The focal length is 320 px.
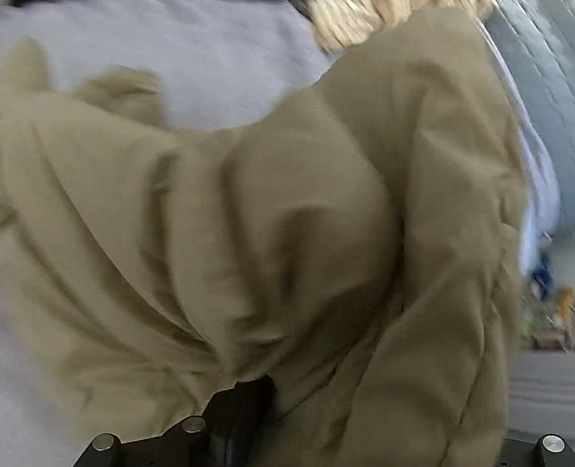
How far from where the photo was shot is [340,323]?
0.278ft

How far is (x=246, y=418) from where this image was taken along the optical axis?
0.078 m

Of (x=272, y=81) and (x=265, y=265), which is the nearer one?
(x=265, y=265)

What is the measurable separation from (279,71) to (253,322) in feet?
1.093

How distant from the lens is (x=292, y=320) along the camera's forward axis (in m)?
0.086

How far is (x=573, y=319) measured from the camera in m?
0.750

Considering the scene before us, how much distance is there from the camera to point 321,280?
8.4 cm

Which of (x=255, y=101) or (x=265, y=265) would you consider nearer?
(x=265, y=265)

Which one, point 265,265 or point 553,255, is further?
point 553,255

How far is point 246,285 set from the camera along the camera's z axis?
0.090 m

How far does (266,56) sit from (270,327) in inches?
13.72

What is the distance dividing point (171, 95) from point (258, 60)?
11.8 centimetres

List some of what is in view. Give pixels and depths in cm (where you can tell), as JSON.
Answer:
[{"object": "lilac bedspread", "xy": [147, 44], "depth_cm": 27.8}, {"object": "large beige padded jacket", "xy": [275, 239]}]

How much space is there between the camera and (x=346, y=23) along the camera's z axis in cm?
41.5

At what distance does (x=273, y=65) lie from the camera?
1.119ft

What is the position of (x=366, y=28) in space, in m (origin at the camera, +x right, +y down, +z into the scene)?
(0.113, -0.339, 0.426)

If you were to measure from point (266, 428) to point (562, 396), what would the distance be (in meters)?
0.998

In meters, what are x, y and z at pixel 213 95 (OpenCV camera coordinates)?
(-0.077, -0.141, 0.295)
